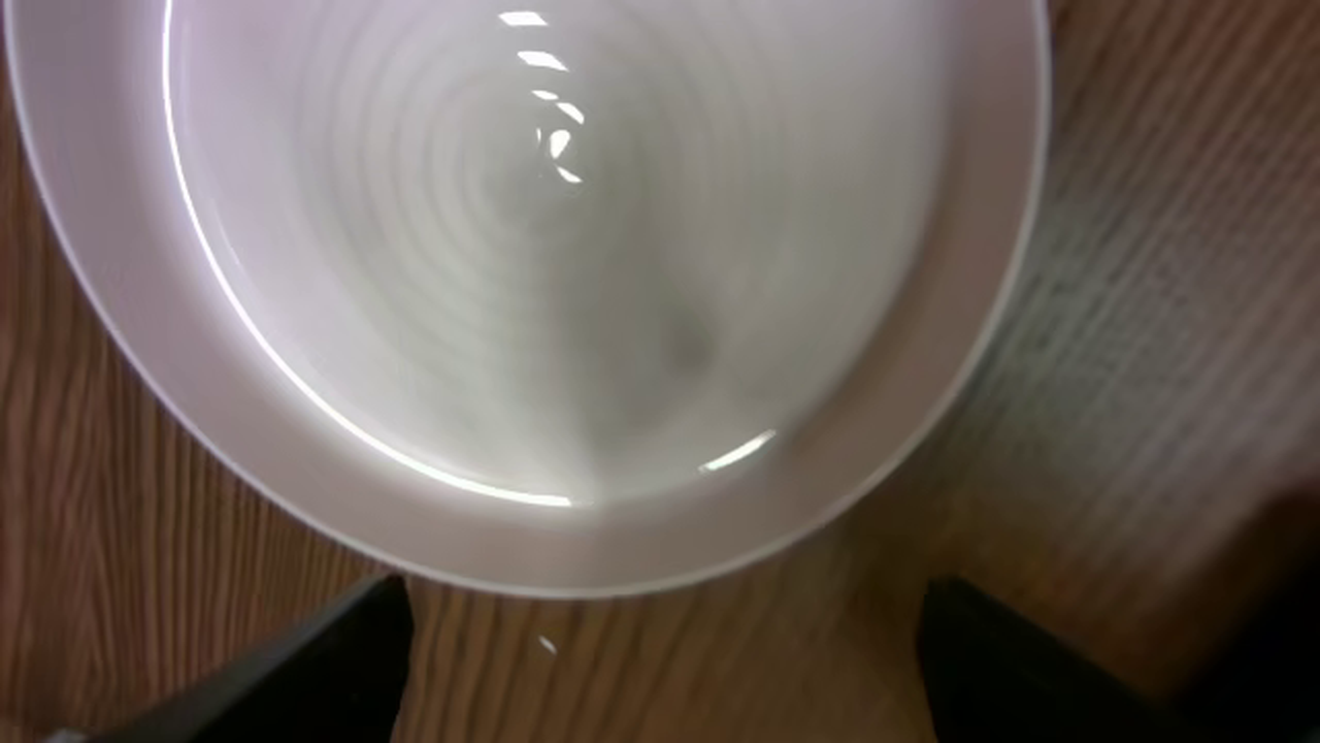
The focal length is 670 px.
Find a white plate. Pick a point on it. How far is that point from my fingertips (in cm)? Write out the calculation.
Where the fingertips would meet: pixel (652, 614), depth ≈ 9.5 cm
White plate: pixel (547, 267), depth ≈ 14.8 cm
Ahead = object depth − fingertip depth = 14.8 − 9.5 = 5.3 cm
Right of the fingertips ≈ -2.3 cm
Down from the fingertips ≈ -5.7 cm
Distance = √(ahead² + right² + down²) = √(5.3² + (-2.3)² + (-5.7)²) = 8.1 cm
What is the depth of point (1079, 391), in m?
0.150
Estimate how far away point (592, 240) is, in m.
0.145
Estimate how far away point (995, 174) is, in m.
0.133
